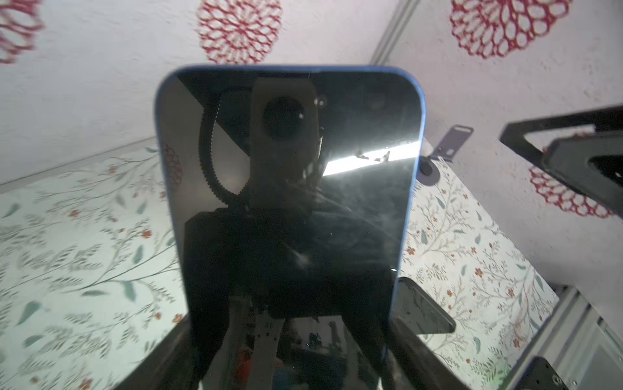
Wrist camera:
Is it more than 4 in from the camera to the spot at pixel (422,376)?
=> no
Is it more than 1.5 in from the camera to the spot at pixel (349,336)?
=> yes
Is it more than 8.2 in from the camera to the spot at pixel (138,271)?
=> yes
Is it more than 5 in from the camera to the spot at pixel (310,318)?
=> no
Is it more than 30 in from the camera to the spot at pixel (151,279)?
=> no
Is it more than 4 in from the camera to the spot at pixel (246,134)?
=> no
